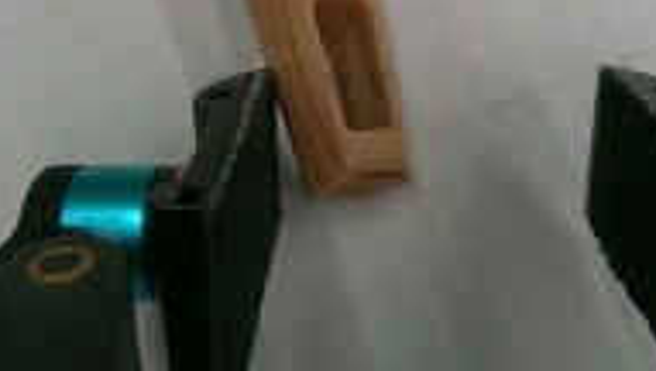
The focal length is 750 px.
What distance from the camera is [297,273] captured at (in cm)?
10.8

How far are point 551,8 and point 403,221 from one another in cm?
4.4

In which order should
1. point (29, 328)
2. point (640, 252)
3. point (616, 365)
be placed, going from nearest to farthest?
1. point (29, 328)
2. point (640, 252)
3. point (616, 365)

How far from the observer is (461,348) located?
10.5 centimetres

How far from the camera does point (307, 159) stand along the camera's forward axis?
0.090m

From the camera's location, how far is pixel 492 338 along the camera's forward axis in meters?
0.106

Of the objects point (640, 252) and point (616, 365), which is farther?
point (616, 365)

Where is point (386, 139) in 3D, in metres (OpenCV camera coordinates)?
(0.007, -0.006, 0.089)

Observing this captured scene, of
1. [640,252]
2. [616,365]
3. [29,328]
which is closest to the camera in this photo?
[29,328]

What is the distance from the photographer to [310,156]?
0.294ft

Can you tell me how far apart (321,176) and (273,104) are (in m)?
0.011

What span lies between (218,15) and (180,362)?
0.063 metres

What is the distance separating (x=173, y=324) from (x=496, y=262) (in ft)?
0.177

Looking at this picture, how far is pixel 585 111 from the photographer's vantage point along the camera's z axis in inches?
4.53

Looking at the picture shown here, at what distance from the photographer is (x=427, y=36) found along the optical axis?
11.8 centimetres

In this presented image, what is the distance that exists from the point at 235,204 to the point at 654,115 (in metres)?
0.045

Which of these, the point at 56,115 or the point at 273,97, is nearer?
the point at 273,97

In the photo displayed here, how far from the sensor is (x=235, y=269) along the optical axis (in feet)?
0.245

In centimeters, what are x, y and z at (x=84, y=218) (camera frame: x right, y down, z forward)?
(-2.3, 0.3, 7.3)

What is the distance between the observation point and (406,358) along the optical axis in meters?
0.105

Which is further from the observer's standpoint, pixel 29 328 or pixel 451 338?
pixel 451 338

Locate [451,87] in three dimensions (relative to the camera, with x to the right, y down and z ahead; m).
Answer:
(0.019, -0.015, 0.116)
